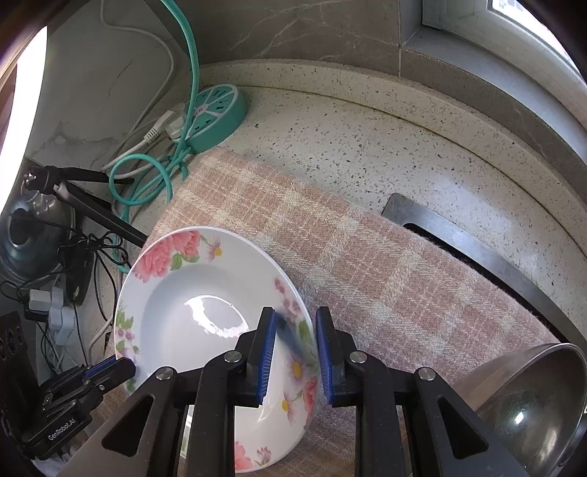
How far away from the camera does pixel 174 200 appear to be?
0.19 meters

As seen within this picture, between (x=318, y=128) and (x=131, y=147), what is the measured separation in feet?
0.99

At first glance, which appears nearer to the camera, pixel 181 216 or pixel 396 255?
pixel 396 255

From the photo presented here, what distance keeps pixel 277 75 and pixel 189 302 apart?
0.29 metres

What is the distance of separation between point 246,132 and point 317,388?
0.888ft

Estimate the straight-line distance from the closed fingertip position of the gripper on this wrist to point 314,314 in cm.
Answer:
1.8

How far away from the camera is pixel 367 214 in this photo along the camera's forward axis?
15.0 cm

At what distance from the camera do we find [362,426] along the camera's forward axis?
1.85 inches

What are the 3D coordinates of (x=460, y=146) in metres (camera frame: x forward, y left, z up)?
(0.172, -0.176, 0.116)

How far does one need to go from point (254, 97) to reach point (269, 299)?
28.6 centimetres

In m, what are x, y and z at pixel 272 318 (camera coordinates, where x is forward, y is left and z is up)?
(0.108, 0.011, -0.031)

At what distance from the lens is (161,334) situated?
0.16m

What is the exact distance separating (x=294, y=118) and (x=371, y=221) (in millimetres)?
168

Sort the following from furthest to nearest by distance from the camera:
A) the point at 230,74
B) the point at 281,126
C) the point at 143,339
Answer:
the point at 230,74 → the point at 281,126 → the point at 143,339

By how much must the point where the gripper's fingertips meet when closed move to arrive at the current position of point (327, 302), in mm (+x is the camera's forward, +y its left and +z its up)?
(15, -20, 6)

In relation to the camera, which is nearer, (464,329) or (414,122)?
(464,329)

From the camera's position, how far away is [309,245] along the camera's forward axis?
0.515 feet

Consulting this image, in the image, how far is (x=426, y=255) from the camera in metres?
0.13

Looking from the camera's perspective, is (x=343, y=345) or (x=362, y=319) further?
(x=362, y=319)

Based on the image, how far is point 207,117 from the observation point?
9.21 inches

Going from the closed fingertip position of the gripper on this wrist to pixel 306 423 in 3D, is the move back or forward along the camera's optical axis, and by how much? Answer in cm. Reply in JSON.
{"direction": "back", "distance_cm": 3.4}

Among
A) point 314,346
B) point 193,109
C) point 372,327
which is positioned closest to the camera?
point 314,346

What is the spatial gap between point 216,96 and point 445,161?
0.970 feet

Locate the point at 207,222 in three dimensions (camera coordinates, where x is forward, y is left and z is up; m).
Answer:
(0.184, 0.075, 0.028)

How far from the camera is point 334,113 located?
0.22 metres

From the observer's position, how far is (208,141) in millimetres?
242

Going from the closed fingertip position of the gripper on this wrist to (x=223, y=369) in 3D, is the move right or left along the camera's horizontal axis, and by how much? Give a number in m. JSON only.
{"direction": "left", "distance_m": 0.026}
